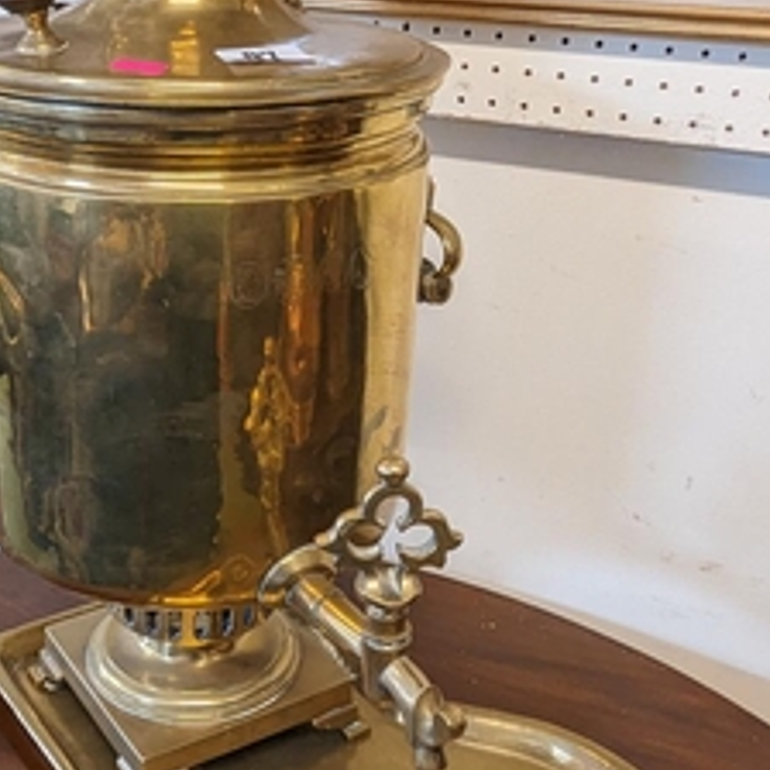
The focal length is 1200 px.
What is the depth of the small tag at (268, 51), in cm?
63.5
